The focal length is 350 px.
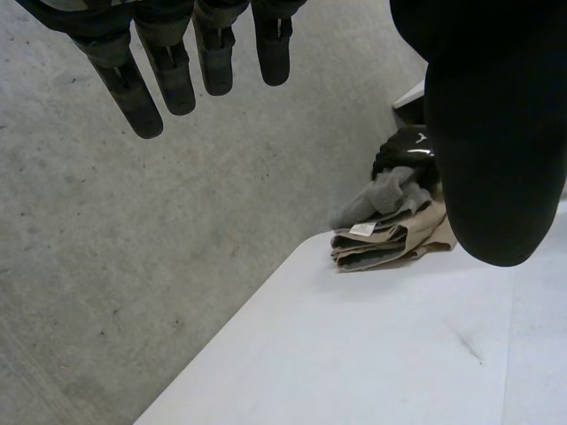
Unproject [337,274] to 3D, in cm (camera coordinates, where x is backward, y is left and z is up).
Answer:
(-66.6, -10.1, -11.4)

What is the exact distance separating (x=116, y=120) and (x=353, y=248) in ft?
1.712

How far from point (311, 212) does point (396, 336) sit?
64.2 cm

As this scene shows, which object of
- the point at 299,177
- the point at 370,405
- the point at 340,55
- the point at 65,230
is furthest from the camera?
the point at 340,55

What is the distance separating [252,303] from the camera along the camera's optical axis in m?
0.775

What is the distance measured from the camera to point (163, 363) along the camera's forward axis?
63.8 cm

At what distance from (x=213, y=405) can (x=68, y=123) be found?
21.17 inches

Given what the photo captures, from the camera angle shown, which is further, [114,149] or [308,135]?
[308,135]

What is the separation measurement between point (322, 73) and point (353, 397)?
3.774 feet

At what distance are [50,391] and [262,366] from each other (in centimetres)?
31.7

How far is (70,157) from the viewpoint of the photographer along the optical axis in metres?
0.609

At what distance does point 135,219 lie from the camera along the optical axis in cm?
66.4

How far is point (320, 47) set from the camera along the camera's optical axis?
131.4 centimetres

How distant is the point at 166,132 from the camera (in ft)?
2.494

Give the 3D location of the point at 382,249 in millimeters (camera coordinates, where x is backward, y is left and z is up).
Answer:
(-605, -170, -59)

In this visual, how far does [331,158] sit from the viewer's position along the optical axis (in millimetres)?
1192

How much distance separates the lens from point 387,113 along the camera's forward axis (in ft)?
5.275

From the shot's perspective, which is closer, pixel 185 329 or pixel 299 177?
pixel 185 329

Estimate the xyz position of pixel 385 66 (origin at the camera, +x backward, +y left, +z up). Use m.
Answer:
(-1.725, -0.505, 0.742)

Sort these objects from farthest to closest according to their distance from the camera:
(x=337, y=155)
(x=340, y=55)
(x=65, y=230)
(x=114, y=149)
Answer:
(x=340, y=55) → (x=337, y=155) → (x=114, y=149) → (x=65, y=230)

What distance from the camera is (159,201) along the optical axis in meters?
0.709

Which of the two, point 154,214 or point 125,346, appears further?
point 154,214

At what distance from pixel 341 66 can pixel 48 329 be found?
130.7cm
